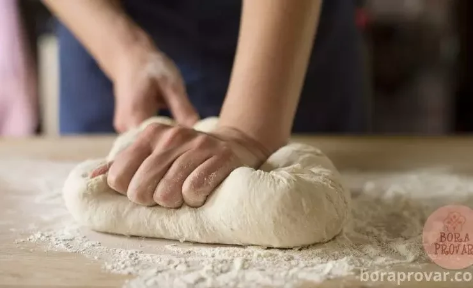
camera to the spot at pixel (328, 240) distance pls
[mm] Maybe 857 mm.
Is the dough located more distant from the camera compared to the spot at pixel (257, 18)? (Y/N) N
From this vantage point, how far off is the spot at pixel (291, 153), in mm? About 919 mm.
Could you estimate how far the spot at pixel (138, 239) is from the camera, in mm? About 874 mm.
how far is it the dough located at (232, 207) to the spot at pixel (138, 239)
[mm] 110 mm
